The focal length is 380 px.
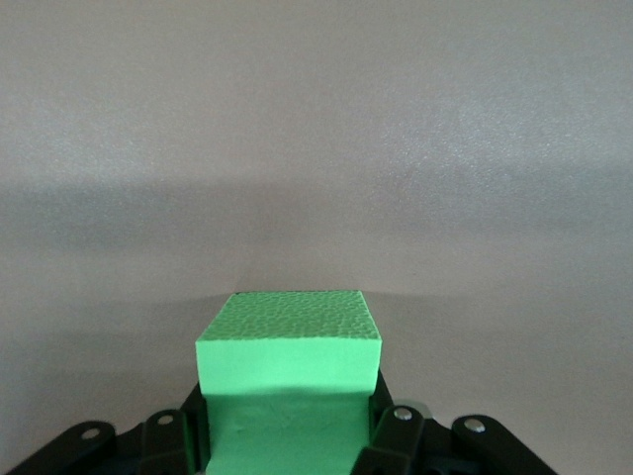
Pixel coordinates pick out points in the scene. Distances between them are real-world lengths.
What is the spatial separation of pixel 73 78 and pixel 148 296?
0.10m

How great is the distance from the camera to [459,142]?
170mm

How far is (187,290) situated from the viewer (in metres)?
0.18

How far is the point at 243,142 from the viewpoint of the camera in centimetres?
17.0

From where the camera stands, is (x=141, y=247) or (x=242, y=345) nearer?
(x=242, y=345)

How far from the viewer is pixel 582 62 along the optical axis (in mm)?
166

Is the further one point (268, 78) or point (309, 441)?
point (268, 78)

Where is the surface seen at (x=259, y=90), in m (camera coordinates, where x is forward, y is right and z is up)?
(0.166, -0.026, 0.065)

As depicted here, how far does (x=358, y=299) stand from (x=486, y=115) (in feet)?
0.33

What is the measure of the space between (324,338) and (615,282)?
0.15 metres

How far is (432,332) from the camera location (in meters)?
0.18

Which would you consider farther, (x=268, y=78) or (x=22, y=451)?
(x=22, y=451)

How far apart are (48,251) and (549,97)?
238 millimetres

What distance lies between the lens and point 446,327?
0.18 m

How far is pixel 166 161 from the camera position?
171 mm

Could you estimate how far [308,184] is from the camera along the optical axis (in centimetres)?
17.3

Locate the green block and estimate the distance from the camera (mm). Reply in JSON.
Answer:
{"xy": [287, 386], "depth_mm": 124}

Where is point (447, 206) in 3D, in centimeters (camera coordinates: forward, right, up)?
(17.5, 5.9, 1.5)
